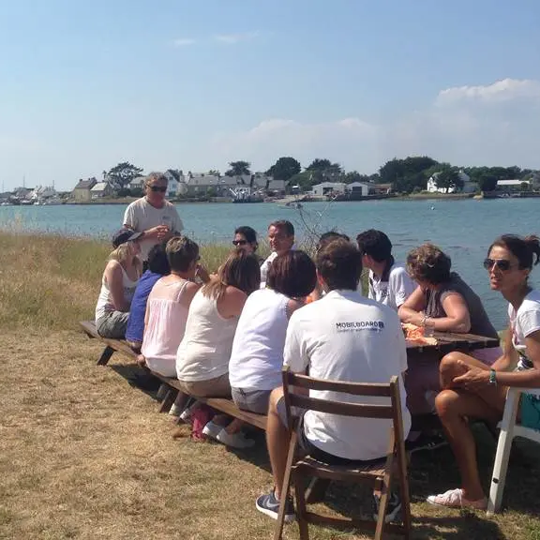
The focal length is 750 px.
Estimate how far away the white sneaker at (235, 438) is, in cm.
463.3
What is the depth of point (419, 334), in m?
4.299
